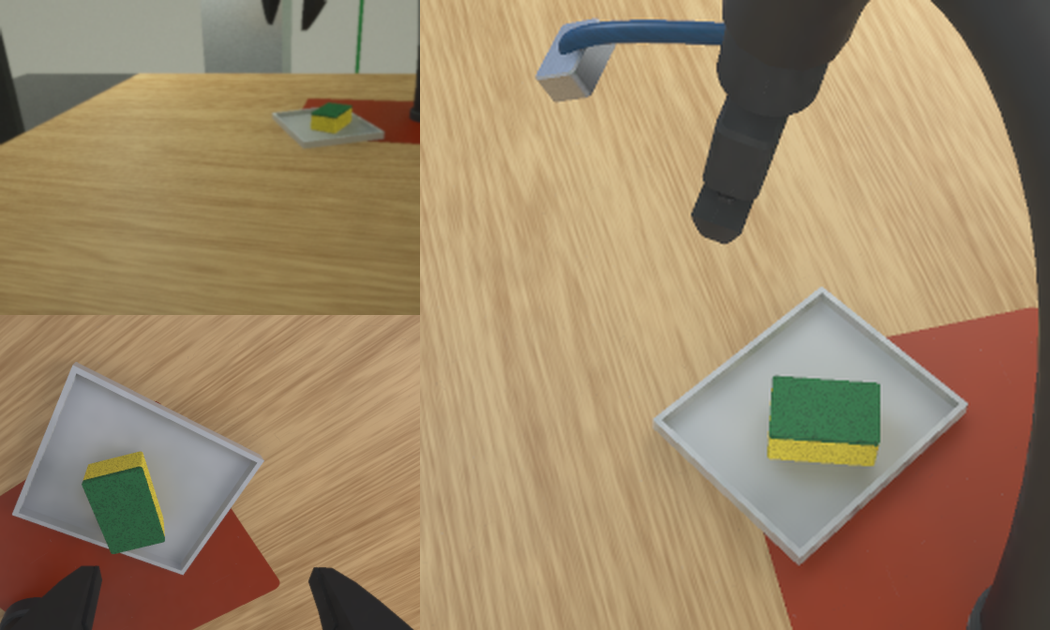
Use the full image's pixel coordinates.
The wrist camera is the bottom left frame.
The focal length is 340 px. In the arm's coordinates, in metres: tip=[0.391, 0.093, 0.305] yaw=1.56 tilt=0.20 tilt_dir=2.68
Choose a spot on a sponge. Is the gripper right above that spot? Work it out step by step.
Sponge: pixel (125, 503)
Where the gripper would land: (170, 403)
Error right in the picture ≈ -0.045 m
Error up in the picture ≈ -0.081 m
Picture right, in the arm's axes = (cos(yaw), sin(yaw)) = (cos(1.56), sin(1.56)) = (0.011, 1.000)
Picture up, in the arm's axes = (-sin(yaw), cos(yaw)) = (-1.000, 0.011)
Move = error right · picture right + error up · picture up = -0.045 · (0.011, 1.000) + (-0.081) · (-1.000, 0.011) = (0.081, -0.046) m
New position = tip + move = (0.391, 0.093) + (0.081, -0.046) = (0.472, 0.047) m
Length of the move = √(0.081² + (-0.046)²) = 0.093 m
Lined up (within 0.02 m)? 0.093 ≥ 0.02, so no
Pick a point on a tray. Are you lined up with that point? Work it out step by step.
Tray: pixel (171, 454)
Where the gripper would land: (170, 403)
Error right in the picture ≈ 0.002 m
Error up in the picture ≈ -0.051 m
Picture right, in the arm's axes = (cos(yaw), sin(yaw)) = (cos(1.56), sin(1.56)) = (0.011, 1.000)
Picture up, in the arm's axes = (-sin(yaw), cos(yaw)) = (-1.000, 0.011)
Move = error right · picture right + error up · picture up = 0.002 · (0.011, 1.000) + (-0.051) · (-1.000, 0.011) = (0.051, 0.001) m
New position = tip + move = (0.391, 0.093) + (0.051, 0.001) = (0.442, 0.094) m
Length of the move = √(0.051² + 0.001²) = 0.051 m
Lined up (within 0.02 m)? 0.051 ≥ 0.02, so no
